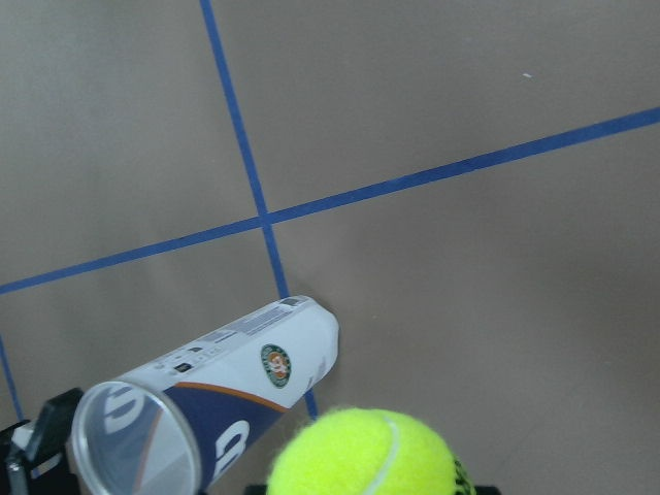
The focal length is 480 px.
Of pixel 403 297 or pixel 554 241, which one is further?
pixel 403 297

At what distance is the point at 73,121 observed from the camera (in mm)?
494

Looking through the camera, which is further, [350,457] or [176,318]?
[176,318]

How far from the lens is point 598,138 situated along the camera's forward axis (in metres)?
0.328

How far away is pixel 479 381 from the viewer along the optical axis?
379mm

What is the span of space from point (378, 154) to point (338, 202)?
52 millimetres

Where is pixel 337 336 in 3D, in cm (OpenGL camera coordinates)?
(0.6, -7.9, -41.4)

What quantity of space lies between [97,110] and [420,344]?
389mm

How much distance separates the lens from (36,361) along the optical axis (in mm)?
563

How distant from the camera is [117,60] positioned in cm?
46.4

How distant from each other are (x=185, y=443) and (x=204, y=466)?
1.8 centimetres

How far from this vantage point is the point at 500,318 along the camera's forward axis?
0.366 metres

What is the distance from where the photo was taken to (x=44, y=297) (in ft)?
1.786

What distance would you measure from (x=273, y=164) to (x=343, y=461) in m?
0.319

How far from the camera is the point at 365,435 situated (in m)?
0.140

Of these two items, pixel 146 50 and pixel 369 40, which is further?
pixel 146 50

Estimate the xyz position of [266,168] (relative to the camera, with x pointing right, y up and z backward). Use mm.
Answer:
(-56, 68, -421)

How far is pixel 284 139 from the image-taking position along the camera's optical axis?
41.2 cm

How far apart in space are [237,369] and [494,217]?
21.6cm

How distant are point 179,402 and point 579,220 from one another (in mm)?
288

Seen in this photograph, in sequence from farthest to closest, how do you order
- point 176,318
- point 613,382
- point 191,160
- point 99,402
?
1. point 176,318
2. point 191,160
3. point 613,382
4. point 99,402

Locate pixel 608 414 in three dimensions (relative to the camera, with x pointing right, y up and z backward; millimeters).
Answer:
(204, -124, -348)

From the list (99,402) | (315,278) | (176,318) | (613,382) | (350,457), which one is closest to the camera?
(350,457)
